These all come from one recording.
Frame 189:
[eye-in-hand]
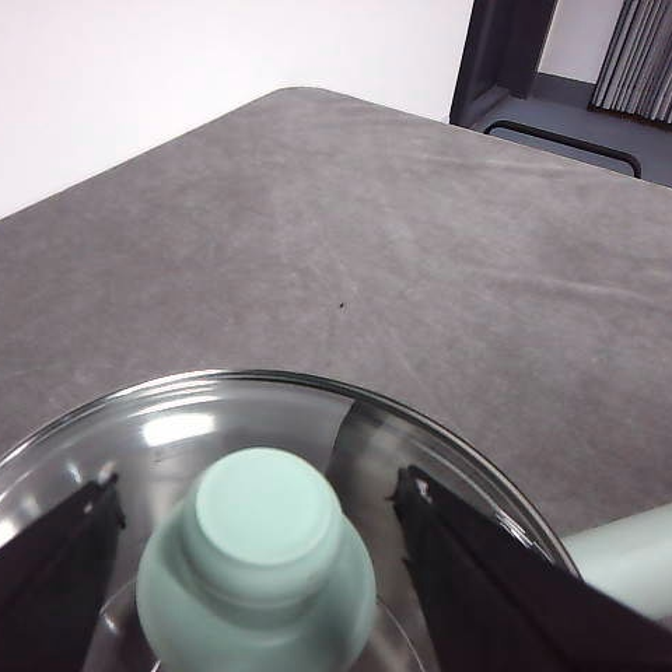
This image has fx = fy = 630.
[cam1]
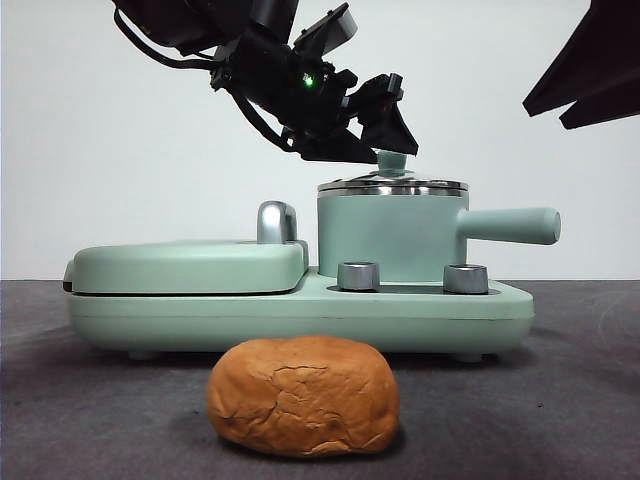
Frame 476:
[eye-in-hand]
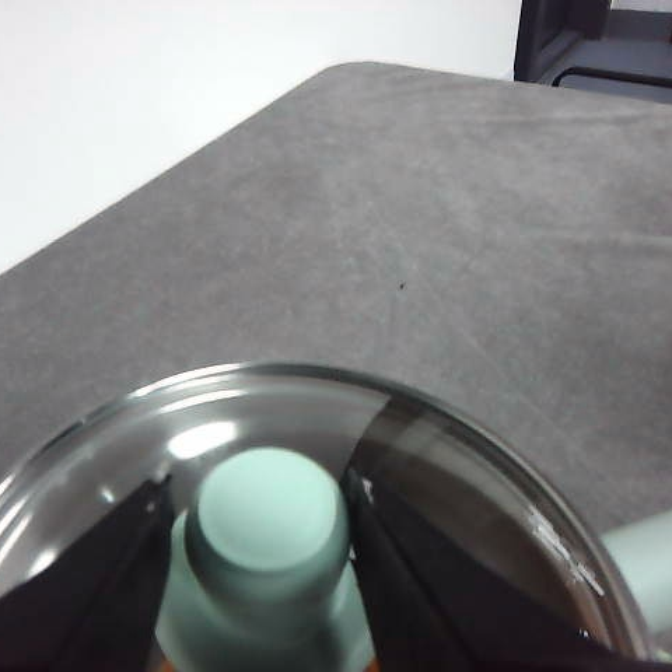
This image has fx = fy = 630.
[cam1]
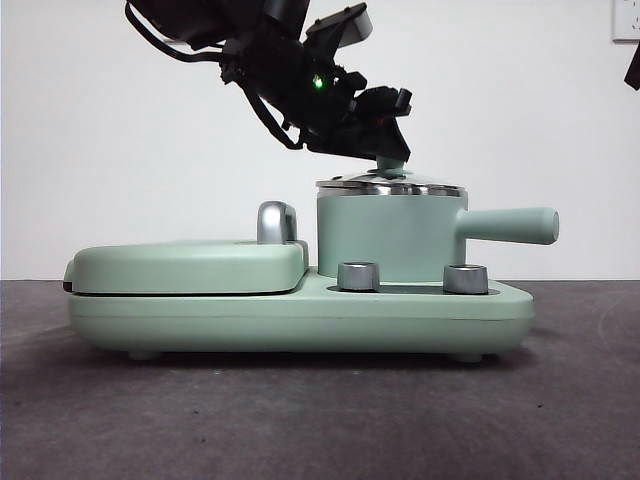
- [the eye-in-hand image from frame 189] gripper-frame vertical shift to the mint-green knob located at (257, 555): Down: 5 mm
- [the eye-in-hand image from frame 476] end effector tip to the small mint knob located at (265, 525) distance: 10 mm
